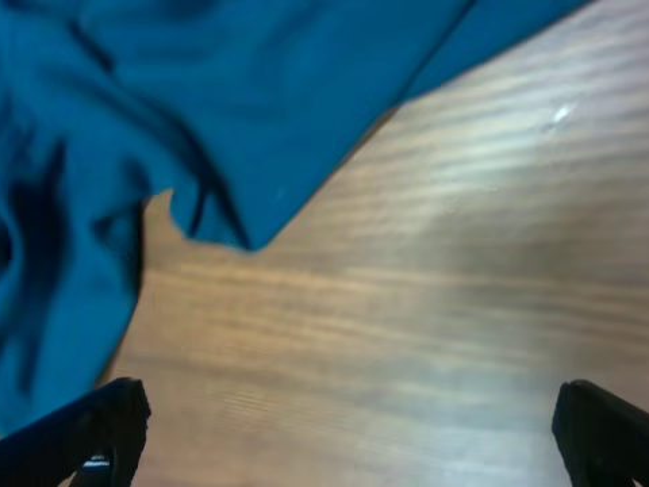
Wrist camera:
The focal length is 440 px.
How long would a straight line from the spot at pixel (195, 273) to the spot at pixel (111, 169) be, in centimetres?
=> 9.5
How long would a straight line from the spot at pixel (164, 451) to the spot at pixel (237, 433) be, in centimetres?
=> 8.1
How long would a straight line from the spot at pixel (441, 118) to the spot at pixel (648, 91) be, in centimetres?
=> 9.0
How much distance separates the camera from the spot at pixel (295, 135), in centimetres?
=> 25.4
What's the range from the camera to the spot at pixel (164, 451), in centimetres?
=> 35.8
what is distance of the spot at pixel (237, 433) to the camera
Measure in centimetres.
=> 31.9
